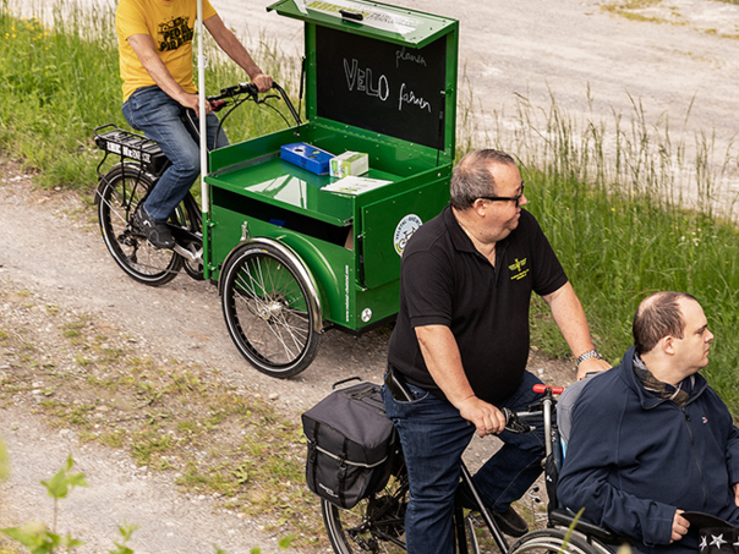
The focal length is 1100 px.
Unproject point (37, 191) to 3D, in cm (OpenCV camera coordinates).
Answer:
(-263, -68, 863)

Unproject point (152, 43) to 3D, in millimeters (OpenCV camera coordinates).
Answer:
(-1329, -1430, 6690)

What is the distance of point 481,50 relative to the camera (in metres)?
13.5

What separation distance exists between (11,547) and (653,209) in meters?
4.77

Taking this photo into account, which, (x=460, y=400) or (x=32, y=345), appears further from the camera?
(x=32, y=345)

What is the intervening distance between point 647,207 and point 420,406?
3903mm

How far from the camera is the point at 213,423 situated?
19.4 ft

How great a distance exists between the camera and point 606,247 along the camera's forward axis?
23.5 feet

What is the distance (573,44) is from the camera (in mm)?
13825

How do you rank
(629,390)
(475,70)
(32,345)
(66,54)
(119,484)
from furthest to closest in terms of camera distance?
(475,70), (66,54), (32,345), (119,484), (629,390)

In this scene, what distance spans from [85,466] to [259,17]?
9.93 m

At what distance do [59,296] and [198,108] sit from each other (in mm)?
1592

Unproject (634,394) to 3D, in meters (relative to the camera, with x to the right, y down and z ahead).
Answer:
(0.87, 0.39, 3.68)

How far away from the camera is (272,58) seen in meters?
10.6

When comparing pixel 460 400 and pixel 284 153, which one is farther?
pixel 284 153

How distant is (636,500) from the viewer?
11.9ft

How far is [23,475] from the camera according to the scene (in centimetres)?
536

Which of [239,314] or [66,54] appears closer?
[239,314]

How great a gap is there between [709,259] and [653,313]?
11.3ft

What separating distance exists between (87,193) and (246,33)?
5323mm

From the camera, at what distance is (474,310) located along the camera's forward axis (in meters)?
4.17

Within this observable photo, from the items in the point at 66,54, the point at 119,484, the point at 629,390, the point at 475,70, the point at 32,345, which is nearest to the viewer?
the point at 629,390

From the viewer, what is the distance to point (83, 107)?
949cm
